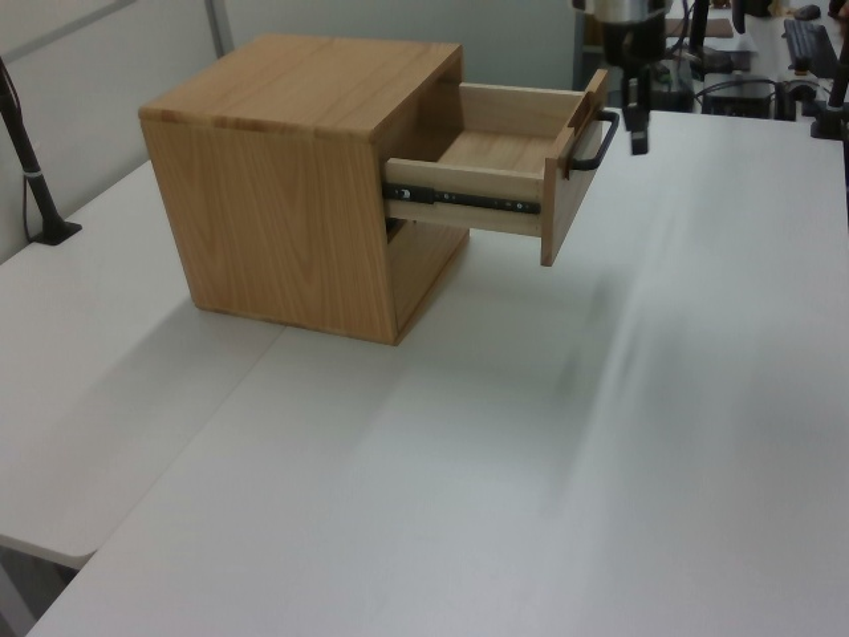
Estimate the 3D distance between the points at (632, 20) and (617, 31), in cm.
2.7
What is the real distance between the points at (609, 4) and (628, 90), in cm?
10.5
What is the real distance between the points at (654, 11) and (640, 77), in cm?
7.8
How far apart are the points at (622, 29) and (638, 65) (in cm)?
4.6
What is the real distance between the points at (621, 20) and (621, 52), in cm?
4.0
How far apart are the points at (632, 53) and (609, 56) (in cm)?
3.1
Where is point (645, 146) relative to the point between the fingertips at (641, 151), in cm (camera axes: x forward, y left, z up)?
-1.3, -0.2, 0.4
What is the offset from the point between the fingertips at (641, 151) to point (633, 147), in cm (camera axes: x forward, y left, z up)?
-0.7, 1.2, 0.4
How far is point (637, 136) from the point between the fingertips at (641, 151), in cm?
3.1
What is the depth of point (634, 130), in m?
1.04
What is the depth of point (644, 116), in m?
0.99
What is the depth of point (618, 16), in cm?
93.6
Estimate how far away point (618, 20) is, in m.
0.94
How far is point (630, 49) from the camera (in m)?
0.96
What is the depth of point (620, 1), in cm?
92.5
